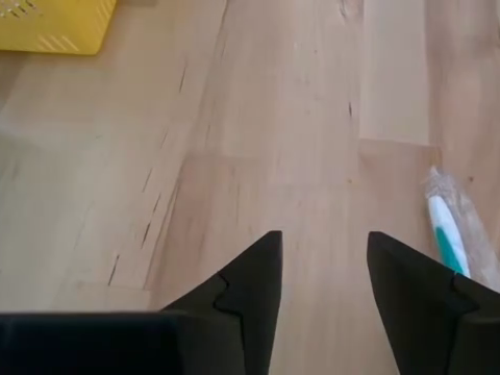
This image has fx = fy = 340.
Operator: up/down in my cam frame to face the yellow bin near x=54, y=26
Robot: up
Operator: Report the depth value at the yellow bin. Report lengths in metres.
Robot: 0.177
Operator: If you want to line up with the yellow bin, is it a left or a right move?
Robot: left
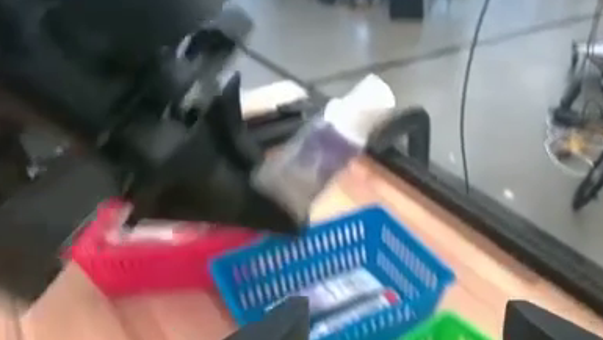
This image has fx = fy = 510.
Operator: Report the depth value at the blue bin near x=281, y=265. Report lengths in metres.
Robot: 0.409
Operator: If you want to line up with the blue bin, is it a left or a right move?
Robot: left
